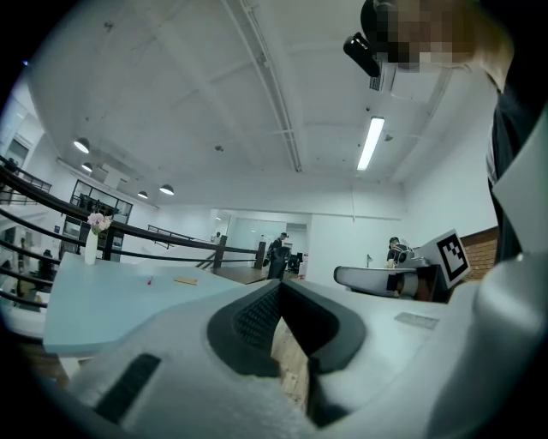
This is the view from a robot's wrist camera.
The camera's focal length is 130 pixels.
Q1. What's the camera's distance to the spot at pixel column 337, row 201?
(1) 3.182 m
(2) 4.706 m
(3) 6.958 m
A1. (1)

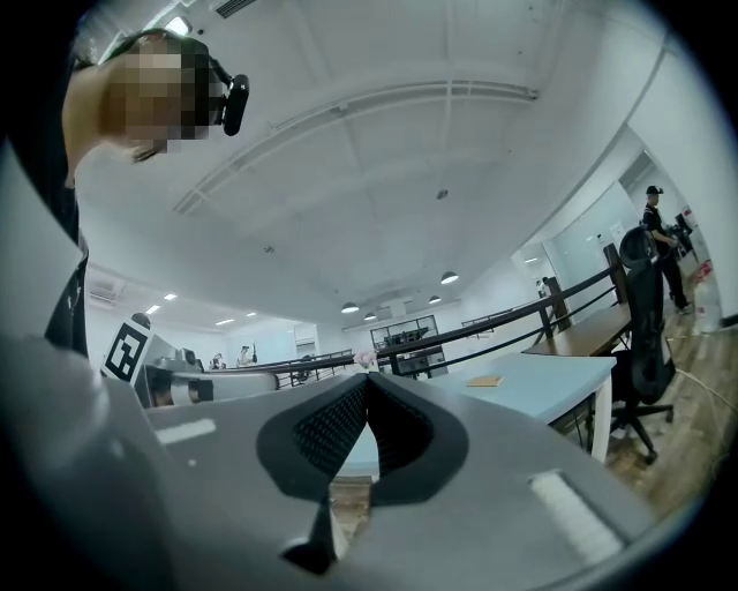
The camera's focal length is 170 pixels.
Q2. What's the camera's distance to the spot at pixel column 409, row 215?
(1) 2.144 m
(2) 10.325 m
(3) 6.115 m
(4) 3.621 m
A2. (4)

